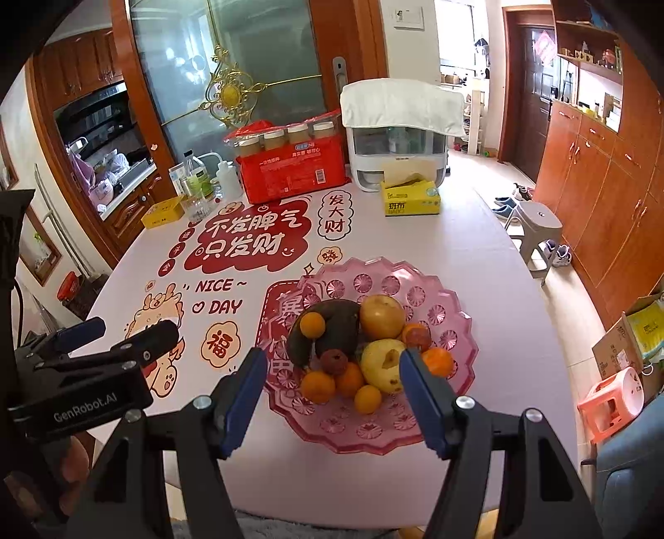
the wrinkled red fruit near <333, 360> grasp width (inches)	1.3
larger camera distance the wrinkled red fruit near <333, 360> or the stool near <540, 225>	stool
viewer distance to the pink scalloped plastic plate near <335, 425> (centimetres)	25.9
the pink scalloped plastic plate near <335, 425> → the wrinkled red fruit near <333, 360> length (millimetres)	79
